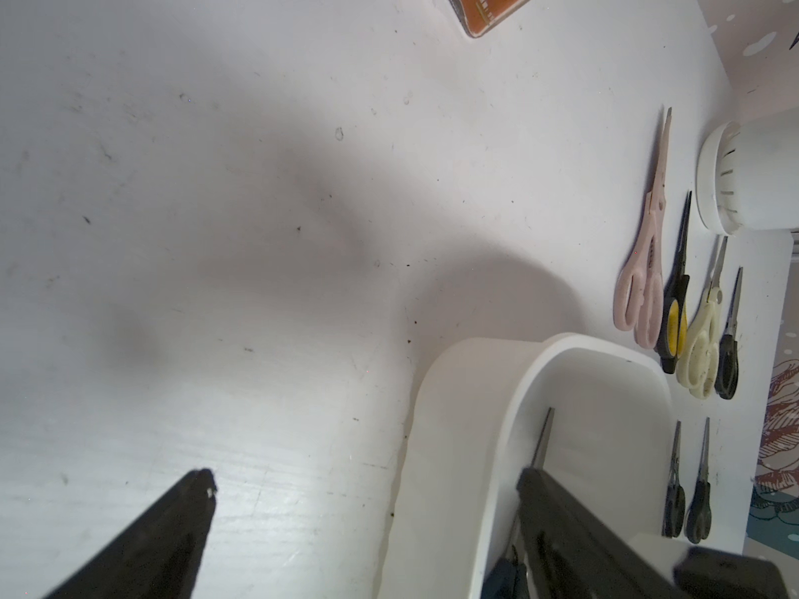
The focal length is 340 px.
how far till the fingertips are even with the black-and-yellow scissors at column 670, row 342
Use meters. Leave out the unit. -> 0.213
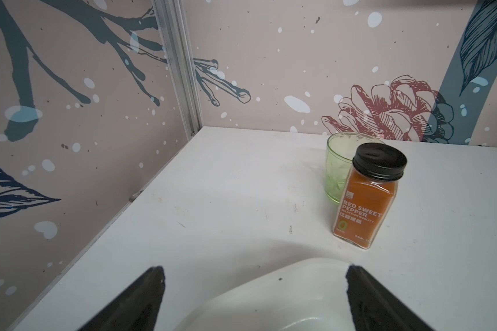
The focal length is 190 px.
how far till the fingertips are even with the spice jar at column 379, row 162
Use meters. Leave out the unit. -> 0.092
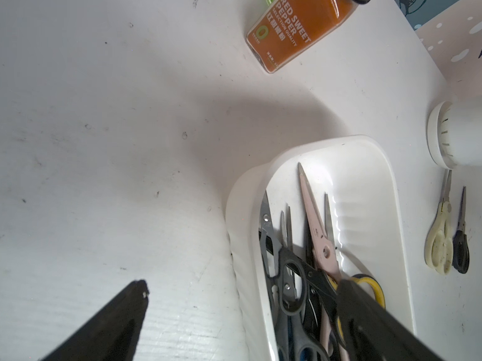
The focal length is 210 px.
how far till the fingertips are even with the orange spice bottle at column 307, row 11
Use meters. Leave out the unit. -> 0.117
